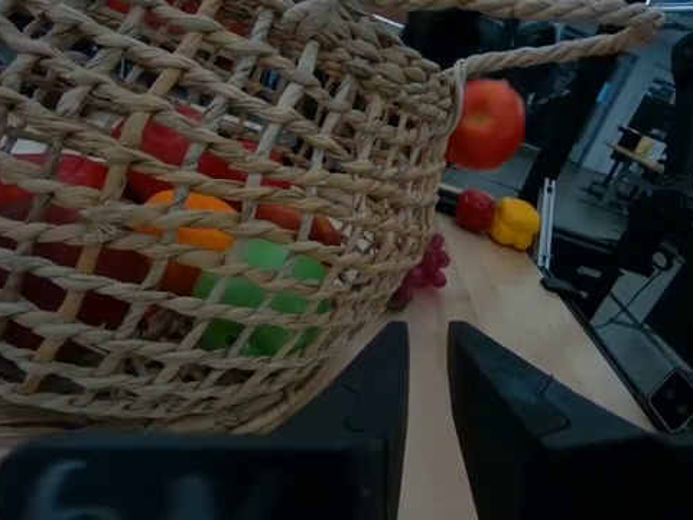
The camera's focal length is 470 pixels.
Q1. Distance from camera to the basket seen at 143,217: does it exceed 15 inches?
A1. No.

Q2. the depth at pixel 498,289? Tell me briefly.
A2. It's 21.1 inches away.

Q3. how far away is pixel 657,241 from the camera in this shot
Tell me briefly.
A3. 31.0 inches, roughly.

Q4. Compute the depth of pixel 689,415 in camera coordinates. Tell me briefly.
A4. The camera is 14.5 inches from pixel 689,415.

